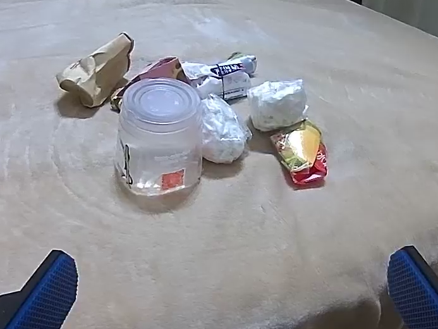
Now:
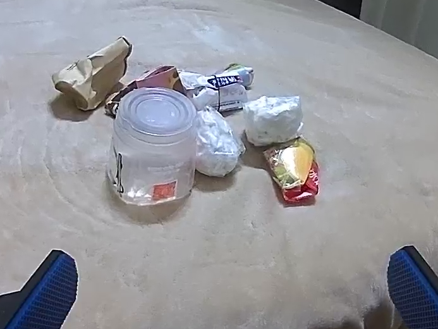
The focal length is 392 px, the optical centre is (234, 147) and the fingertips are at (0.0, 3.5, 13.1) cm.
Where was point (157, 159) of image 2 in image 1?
[163, 148]
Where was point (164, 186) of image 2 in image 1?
[172, 175]
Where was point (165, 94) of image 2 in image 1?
[169, 84]
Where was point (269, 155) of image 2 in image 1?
[276, 139]
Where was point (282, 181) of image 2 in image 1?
[290, 165]
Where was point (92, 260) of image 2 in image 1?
[103, 254]
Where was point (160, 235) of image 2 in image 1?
[171, 224]
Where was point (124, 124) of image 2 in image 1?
[128, 116]
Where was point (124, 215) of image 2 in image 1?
[133, 206]
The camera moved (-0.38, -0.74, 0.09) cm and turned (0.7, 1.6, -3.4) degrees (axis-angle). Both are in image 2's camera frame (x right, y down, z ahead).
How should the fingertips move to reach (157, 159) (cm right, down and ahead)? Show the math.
In image 1: (163, 148)
Lens distortion: small
Without the rotation = (163, 148) rotated by (-0.7, -1.6, 3.4) degrees = (152, 148)
Disparity in y = 148 - 159 = -11 px
Pixels from centre = 148 - 147 = 1 px
Depth = (focal length × move down - pixels from centre × move ahead) / disparity = (392 × (-0.74) - 1 × 0.09) / (-11) = (-290.08 - 0.09) / (-11) = -290.17 / (-11) = 26.4 cm
Right of the camera = (x - centre x) × depth / focal length = (157 - 234) × 26.4 / 392 = -5.2 cm
Down from the camera = (y - centre y) × depth / focal length = (159 - 147) × 26.4 / 392 = 0.8 cm
Offset = (right, down, depth) - fingertips = (-5.2, 0.8, 26.4) - (0.0, 3.5, 13.1) = (-5.2, -2.7, 13.3) cm
If I closed now, would that point be between the fingertips? no
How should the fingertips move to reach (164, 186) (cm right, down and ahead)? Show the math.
In image 1: (172, 175)
Lens distortion: small
Without the rotation = (172, 175) rotated by (-0.7, -1.6, 3.4) degrees = (159, 176)
Disparity in y = 176 - 186 = -10 px
Pixels from centre = 176 - 147 = 29 px
Depth = (focal length × move down - pixels from centre × move ahead) / disparity = (392 × (-0.74) - 29 × 0.09) / (-10) = (-290.08 - 2.61) / (-10) = -292.69 / (-10) = 29.3 cm
Right of the camera ≈ -5.4 cm
Down from the camera ≈ 3.0 cm
Offset = (right, down, depth) - fingertips = (-5.4, 3.0, 29.3) - (0.0, 3.5, 13.1) = (-5.4, -0.5, 16.2) cm
If I closed now, would that point be between the fingertips? no
